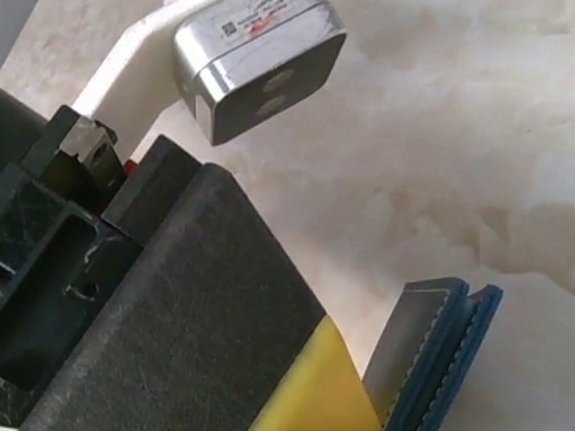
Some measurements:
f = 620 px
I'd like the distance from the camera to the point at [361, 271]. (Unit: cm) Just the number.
23.0
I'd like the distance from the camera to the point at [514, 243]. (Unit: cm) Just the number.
20.2
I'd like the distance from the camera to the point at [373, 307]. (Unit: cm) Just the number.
22.1
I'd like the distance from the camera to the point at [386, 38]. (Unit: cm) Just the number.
27.3
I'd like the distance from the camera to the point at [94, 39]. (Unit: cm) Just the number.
45.4
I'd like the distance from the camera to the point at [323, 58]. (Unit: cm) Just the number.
16.7
